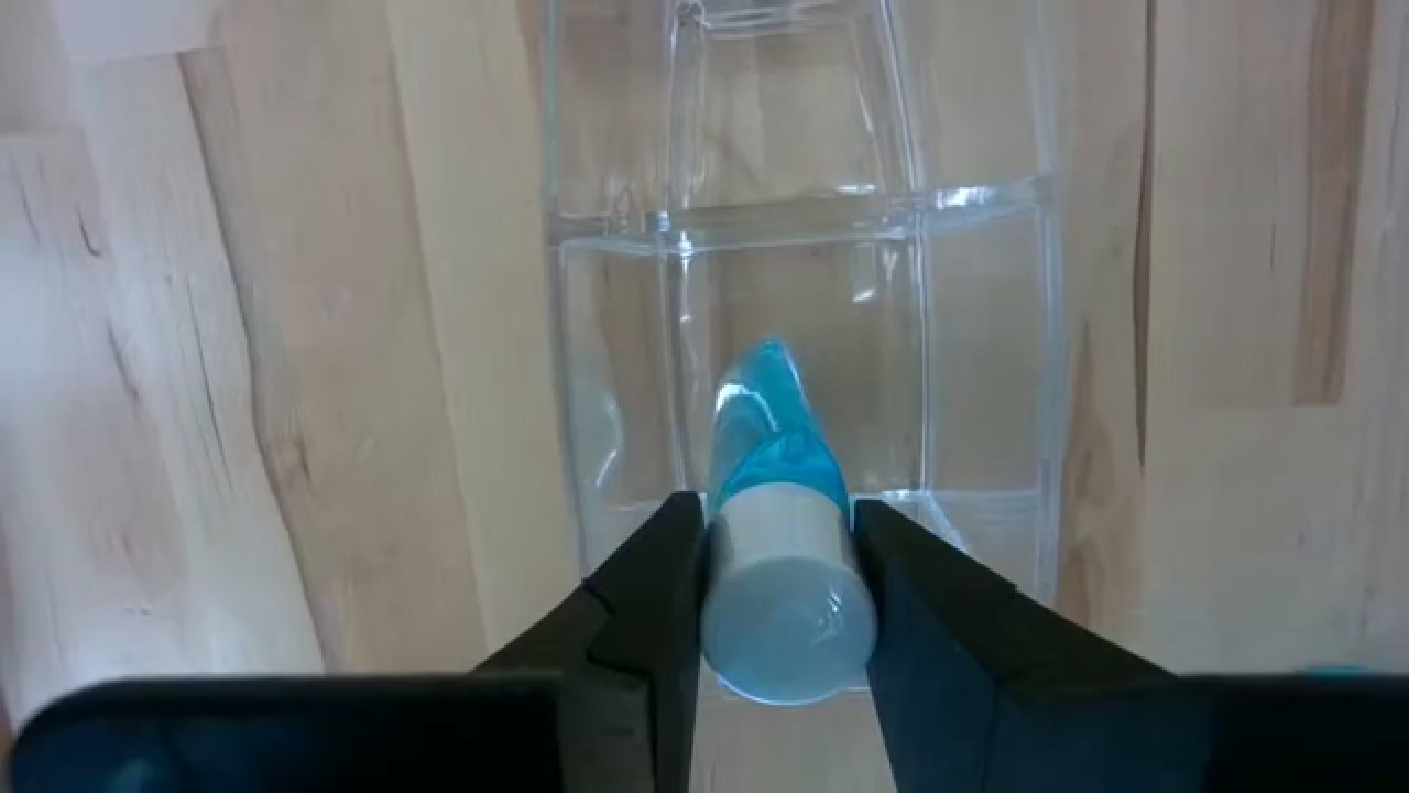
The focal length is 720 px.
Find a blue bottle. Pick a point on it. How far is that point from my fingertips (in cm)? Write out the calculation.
Where the fingertips would meet: pixel (776, 528), depth ≈ 11.0 cm
Blue bottle: pixel (776, 578), depth ≈ 8.5 cm
Forward = object depth - fingertip depth = 8.5 - 11.0 = -2.5 cm
Right of the fingertips ≈ -0.2 cm
Down from the fingertips ≈ 0.2 cm
Distance = √(forward² + right² + down²) = √((-2.5)² + (-0.2)² + 0.2²) = 2.5 cm
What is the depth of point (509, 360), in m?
0.19
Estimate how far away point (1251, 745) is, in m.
0.04
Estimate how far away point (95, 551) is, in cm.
21.3
